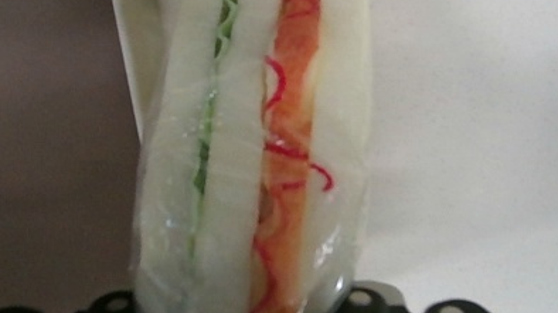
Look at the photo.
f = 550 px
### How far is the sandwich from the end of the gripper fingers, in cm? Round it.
6

